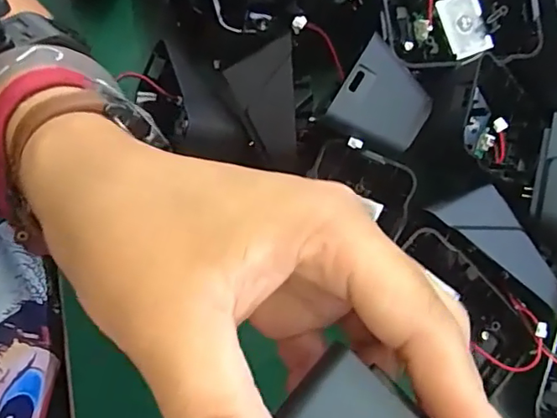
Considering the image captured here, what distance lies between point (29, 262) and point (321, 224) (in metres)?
0.185

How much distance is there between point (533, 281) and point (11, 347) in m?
0.219

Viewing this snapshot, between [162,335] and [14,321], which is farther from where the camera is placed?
[14,321]

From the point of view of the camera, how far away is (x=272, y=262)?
5.05 inches

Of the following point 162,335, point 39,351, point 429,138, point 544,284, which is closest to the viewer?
point 162,335

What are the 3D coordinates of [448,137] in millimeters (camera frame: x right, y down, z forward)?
(72, -30, 224)

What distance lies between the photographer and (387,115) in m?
0.220

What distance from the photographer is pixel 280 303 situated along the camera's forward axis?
0.530 feet

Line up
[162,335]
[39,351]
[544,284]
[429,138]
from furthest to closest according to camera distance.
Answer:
[39,351] → [429,138] → [544,284] → [162,335]

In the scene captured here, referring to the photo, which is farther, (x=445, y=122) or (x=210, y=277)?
(x=445, y=122)

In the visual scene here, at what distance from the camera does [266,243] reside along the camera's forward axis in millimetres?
128

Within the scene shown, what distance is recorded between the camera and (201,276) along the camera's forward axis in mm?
124

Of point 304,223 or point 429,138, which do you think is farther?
point 429,138

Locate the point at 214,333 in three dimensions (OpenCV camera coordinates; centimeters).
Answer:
(-1.4, 2.8, 11.9)

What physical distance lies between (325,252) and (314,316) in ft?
0.140

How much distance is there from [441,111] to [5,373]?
218 mm

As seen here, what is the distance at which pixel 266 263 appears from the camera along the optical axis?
128mm

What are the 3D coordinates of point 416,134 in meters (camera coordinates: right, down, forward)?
(0.059, -0.031, 0.225)

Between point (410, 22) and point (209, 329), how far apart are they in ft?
0.607

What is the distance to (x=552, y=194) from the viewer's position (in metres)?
0.222

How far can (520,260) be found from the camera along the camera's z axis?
0.210 metres

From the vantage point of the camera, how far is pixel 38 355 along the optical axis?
25.0 centimetres
